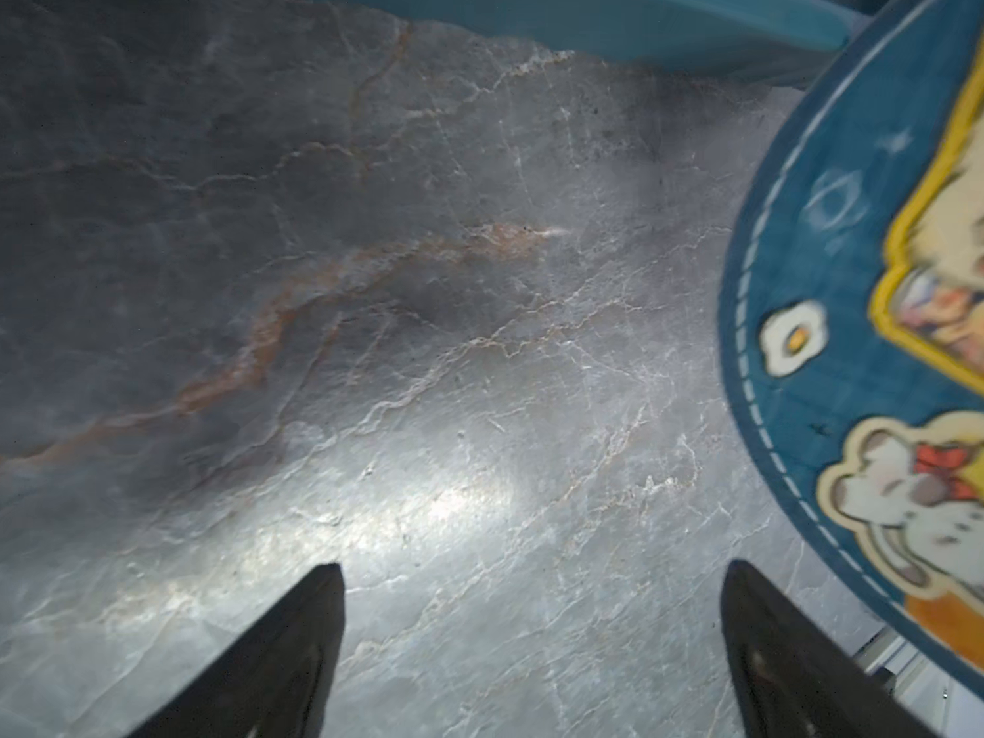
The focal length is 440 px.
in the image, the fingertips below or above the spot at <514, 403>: below
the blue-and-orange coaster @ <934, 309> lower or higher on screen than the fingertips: higher
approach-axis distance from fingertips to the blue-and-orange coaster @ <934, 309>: 0.8 in
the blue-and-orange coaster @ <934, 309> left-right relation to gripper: right
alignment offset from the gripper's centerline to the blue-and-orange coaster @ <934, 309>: 3.3 in right, 2.1 in up
